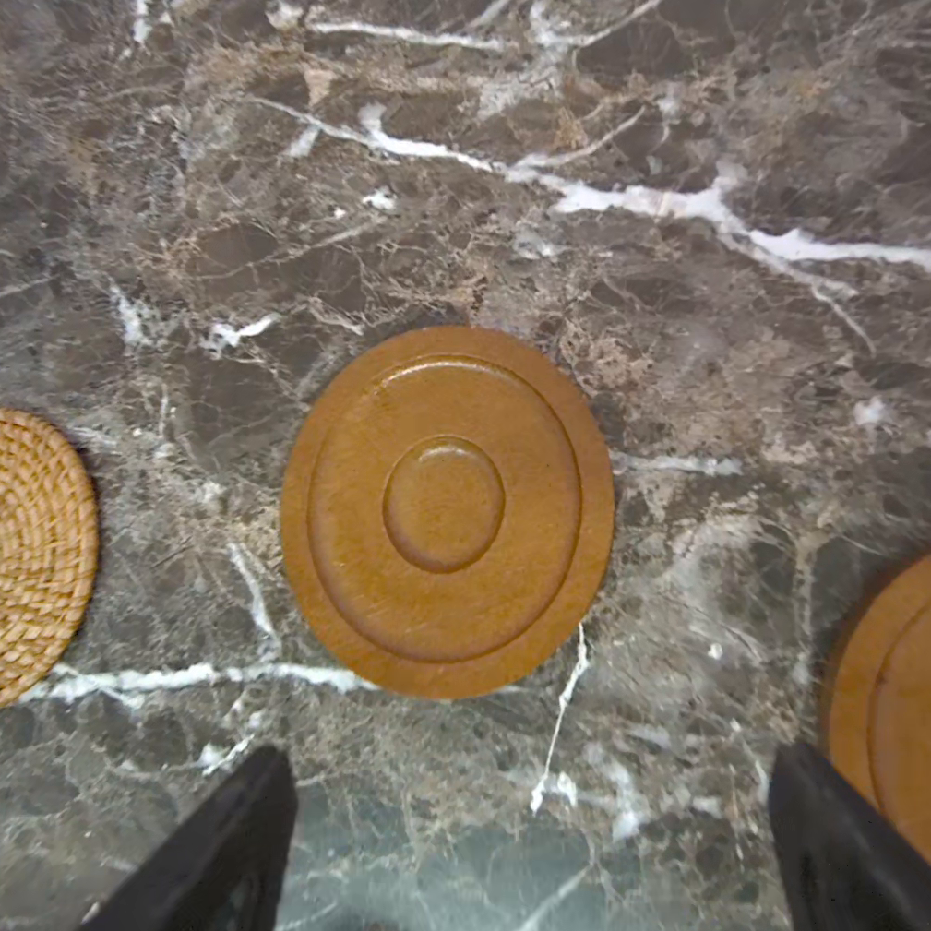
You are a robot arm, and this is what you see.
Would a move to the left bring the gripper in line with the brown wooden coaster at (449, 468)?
Yes.

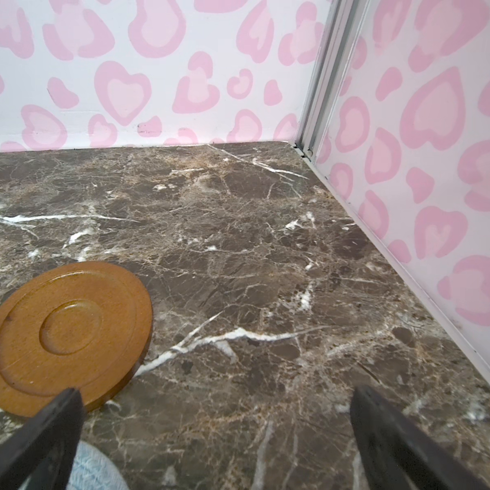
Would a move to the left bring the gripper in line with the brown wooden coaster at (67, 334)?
Yes.

